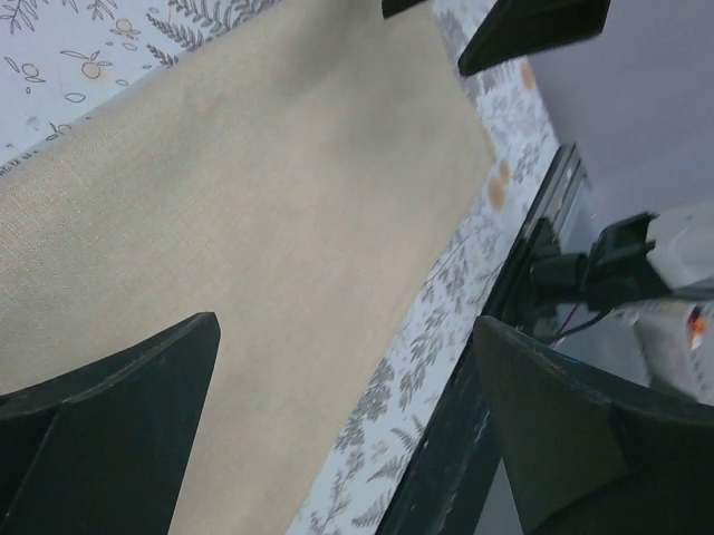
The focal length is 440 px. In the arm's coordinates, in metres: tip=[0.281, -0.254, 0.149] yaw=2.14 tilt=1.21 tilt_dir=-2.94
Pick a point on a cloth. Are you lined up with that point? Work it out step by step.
Cloth: pixel (296, 212)
Spot straight below the gripper: (184, 334)
Error right in the image ≈ 0.071 m
Error up in the image ≈ 0.085 m
Image right, in the arm's axes = (cos(yaw), sin(yaw)) = (cos(2.14), sin(2.14)) = (-0.539, 0.842)
Image up, in the arm's axes = (-sin(yaw), cos(yaw)) = (-0.842, -0.539)
Move = error right × image right + error up × image up = 0.071 × (-0.539, 0.842) + 0.085 × (-0.842, -0.539) = (-0.110, 0.014) m
Target = tip + move = (0.281, -0.254) + (-0.110, 0.014) = (0.171, -0.240) m
Length of the move = √((-0.110)² + 0.014²) = 0.111 m
Lined up (within 0.02 m)? 0.111 ≥ 0.02, so no
